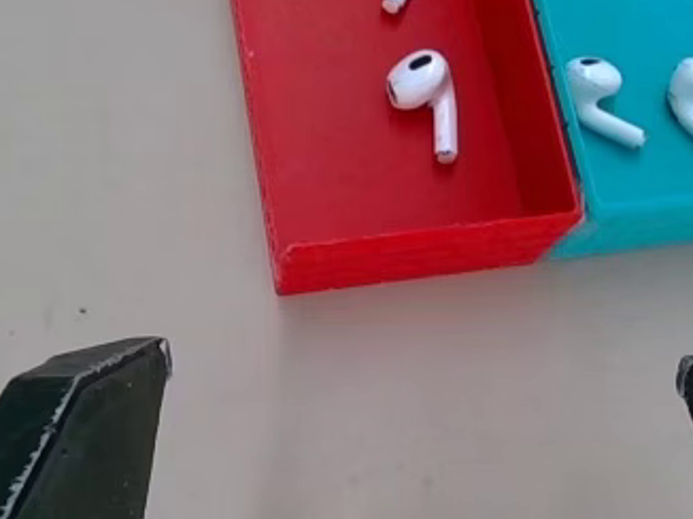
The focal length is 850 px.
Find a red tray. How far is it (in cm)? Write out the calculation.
Location: (364, 209)
Edges: (241, 57), (532, 11)
Span in pixels = √((532 - 241)² + (57 - 11)²) = 295 px
Actual span ≈ 8.0 cm
Distance = focal length · actual span / span in pixels = 850 · 8.0 / 295 = 23.1 cm
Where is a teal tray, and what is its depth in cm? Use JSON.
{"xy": [619, 1], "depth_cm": 25.7}
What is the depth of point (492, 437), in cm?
21.6
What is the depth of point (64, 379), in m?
0.07
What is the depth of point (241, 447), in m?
0.21
